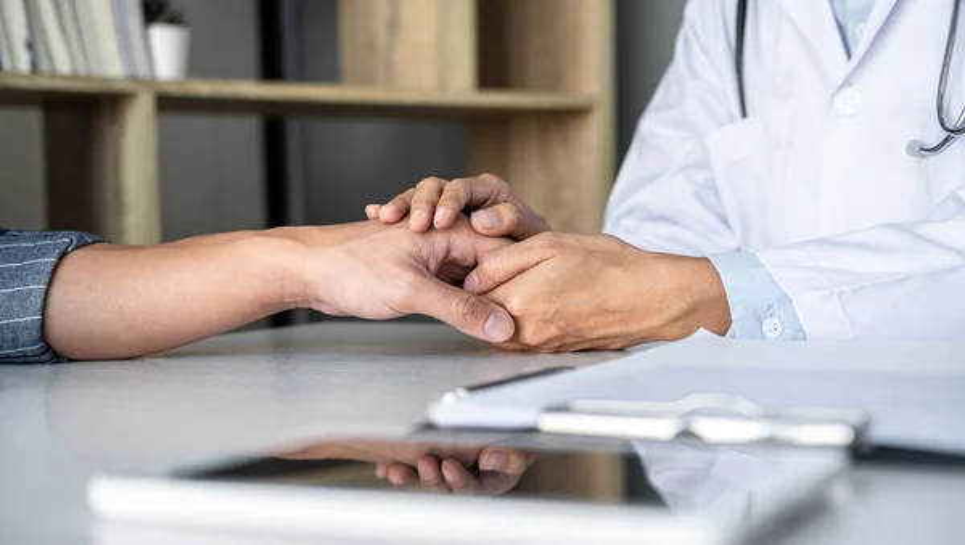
Checking: how far is the clipboard from my camera right now (inches)?
Answer: About 40.1 inches
